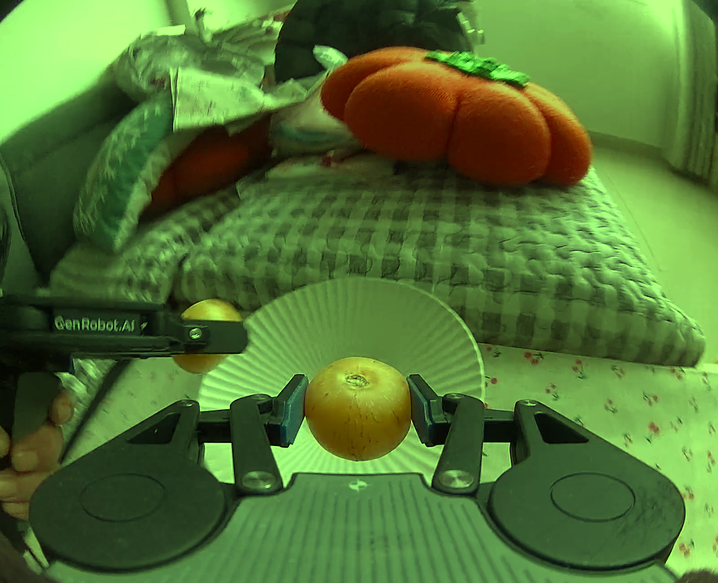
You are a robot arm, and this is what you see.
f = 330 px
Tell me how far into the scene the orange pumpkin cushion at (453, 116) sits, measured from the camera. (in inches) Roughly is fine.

The orange pumpkin cushion at (453, 116) sits about 11 in away.

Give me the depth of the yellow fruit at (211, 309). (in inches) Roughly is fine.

7 in, roughly.

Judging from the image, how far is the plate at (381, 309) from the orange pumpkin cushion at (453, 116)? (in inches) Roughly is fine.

I get 8 in.

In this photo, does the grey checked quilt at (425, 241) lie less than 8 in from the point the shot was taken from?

no

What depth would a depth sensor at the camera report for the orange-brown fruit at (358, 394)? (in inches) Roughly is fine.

5 in from the camera.

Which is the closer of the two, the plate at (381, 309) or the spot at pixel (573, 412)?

Should be the spot at pixel (573, 412).

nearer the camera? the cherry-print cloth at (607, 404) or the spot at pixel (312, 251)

The cherry-print cloth at (607, 404) is in front.

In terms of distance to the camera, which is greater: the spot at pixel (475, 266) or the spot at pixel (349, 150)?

The spot at pixel (349, 150) sits farther back.

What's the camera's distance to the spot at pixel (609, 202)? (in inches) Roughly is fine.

It's roughly 12 in from the lens.

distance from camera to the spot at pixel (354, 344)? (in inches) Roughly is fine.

About 11 in from the camera.

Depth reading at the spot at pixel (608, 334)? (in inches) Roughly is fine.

9 in.

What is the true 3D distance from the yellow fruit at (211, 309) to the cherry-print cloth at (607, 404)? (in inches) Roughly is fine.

11 in

